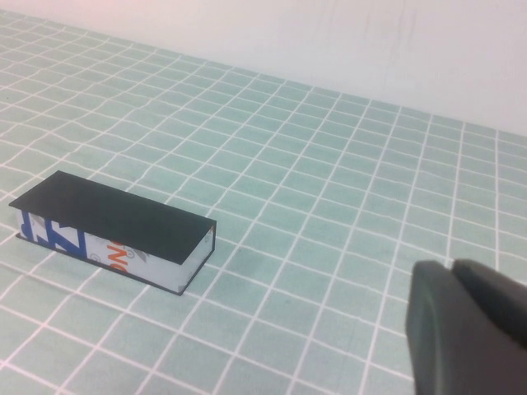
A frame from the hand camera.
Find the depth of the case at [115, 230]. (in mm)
448 millimetres.
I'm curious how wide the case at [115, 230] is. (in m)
0.08 metres.
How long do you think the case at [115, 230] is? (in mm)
184 millimetres.
